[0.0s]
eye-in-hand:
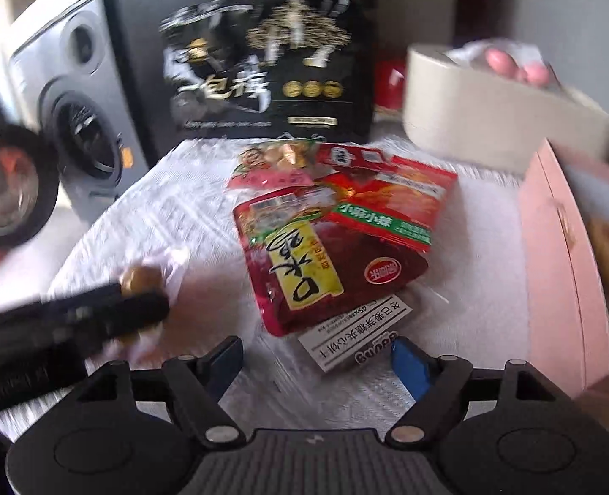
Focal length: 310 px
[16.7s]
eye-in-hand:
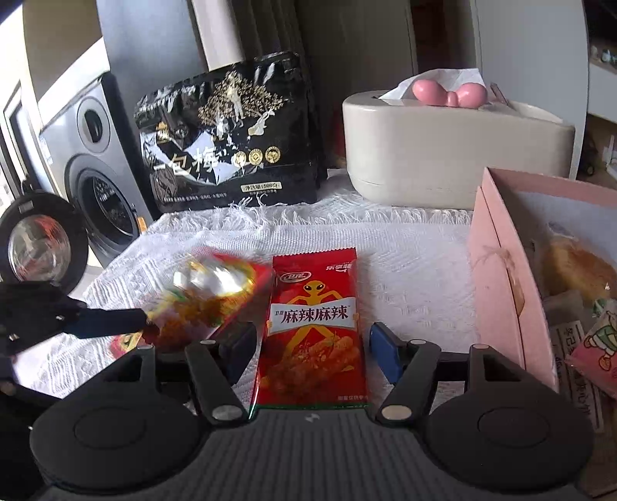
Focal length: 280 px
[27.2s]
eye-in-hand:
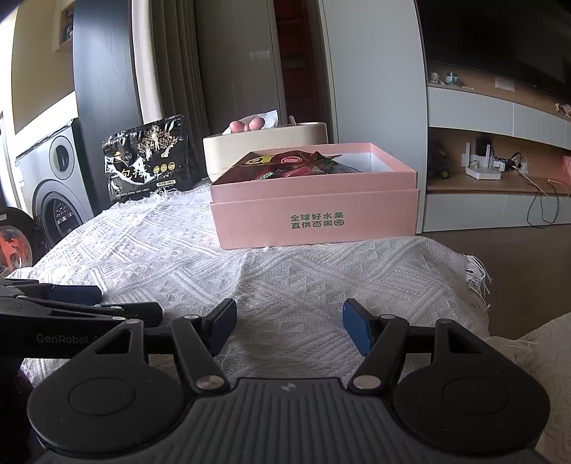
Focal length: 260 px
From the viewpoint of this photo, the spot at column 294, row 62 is 117.8 centimetres away.
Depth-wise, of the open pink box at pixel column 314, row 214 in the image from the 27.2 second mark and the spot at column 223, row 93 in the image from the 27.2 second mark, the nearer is the open pink box at pixel column 314, row 214 in the image from the 27.2 second mark.
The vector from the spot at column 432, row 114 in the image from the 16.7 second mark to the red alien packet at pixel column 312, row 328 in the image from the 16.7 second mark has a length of 18.5 centimetres.
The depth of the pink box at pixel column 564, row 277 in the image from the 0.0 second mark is 12.6 centimetres.
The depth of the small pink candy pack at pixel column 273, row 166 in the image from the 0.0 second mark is 25.0 centimetres.
